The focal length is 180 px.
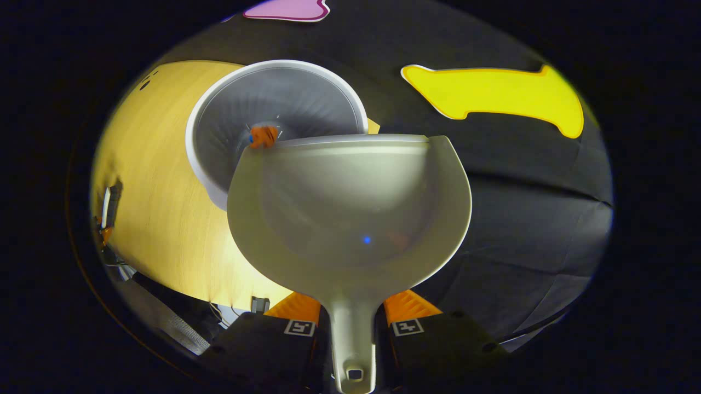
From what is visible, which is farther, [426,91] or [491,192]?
[491,192]

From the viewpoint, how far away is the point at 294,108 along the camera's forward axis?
24.3 centimetres

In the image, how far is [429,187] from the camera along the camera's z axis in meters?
0.159

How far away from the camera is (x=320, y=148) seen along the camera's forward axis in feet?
0.533

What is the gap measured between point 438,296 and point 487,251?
26.3 cm

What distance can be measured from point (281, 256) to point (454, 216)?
145 mm

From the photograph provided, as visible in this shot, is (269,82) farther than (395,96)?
No

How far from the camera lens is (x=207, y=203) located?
33.0 centimetres

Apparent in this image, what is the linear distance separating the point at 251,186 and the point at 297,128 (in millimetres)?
187

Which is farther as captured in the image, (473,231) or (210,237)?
(473,231)

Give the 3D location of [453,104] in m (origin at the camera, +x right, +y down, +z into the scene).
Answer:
(0.191, -0.206, 0.239)

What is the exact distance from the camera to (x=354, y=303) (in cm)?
9.4

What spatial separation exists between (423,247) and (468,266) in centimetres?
50.0

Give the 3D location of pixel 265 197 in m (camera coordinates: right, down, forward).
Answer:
(-0.083, -0.004, 0.154)

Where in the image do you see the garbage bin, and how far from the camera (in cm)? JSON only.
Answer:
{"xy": [274, 109], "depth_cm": 23.5}

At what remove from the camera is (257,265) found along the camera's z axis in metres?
0.101

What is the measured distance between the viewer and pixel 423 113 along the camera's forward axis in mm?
336

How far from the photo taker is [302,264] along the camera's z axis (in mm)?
132
